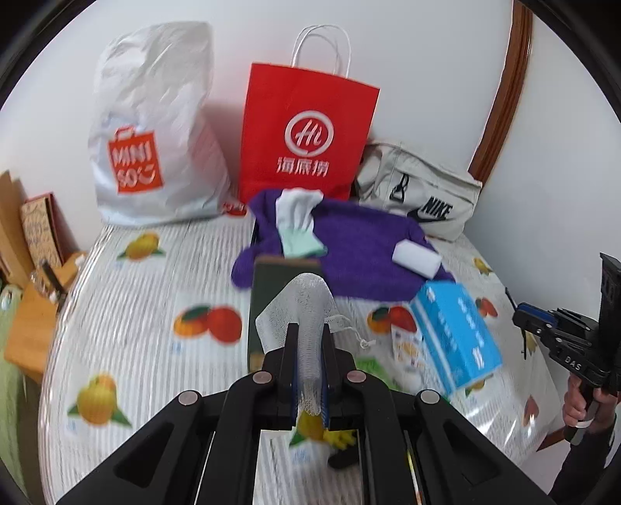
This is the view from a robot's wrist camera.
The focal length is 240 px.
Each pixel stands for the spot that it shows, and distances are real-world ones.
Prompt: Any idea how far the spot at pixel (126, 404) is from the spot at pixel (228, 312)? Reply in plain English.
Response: The distance of the spot at pixel (126, 404) from the spot at pixel (228, 312) is about 6.6in.

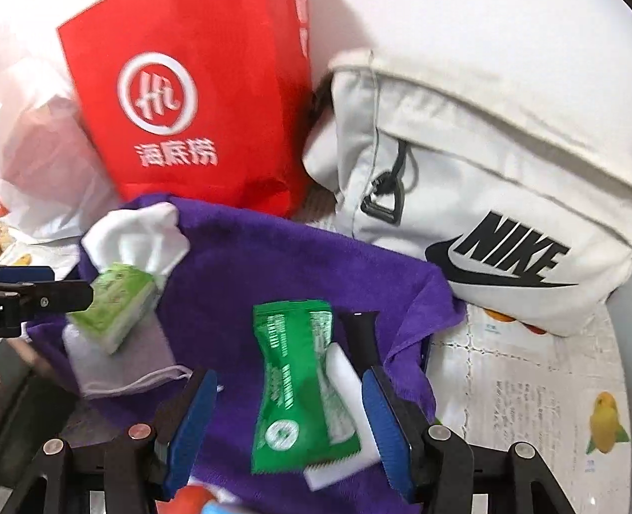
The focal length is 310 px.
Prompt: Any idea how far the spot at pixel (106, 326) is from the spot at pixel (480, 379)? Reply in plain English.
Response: The distance of the spot at pixel (106, 326) from the spot at pixel (480, 379) is about 11.6in.

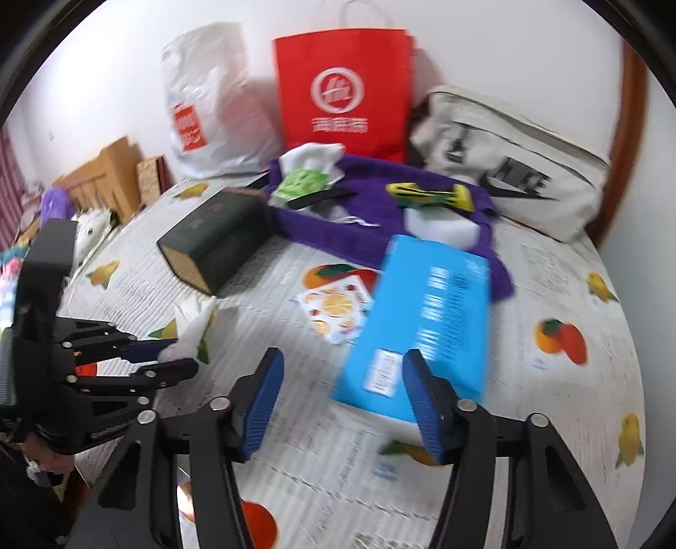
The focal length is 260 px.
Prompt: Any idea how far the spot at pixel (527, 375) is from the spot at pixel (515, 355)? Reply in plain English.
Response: The distance of the spot at pixel (527, 375) from the spot at pixel (515, 355) is about 0.9in.

